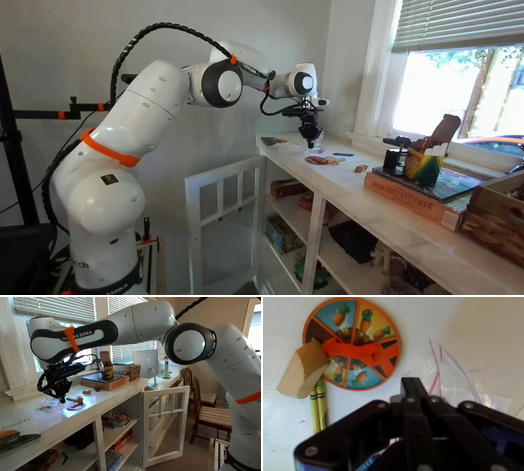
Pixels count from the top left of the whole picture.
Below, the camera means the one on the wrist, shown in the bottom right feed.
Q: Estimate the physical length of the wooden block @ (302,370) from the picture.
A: 62 mm.
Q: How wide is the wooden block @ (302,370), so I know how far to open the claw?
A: 34 mm.
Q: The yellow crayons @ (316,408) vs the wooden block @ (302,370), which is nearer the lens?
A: The wooden block.
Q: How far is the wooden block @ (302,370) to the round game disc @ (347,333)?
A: 53 mm.
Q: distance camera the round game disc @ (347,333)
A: 194 mm.
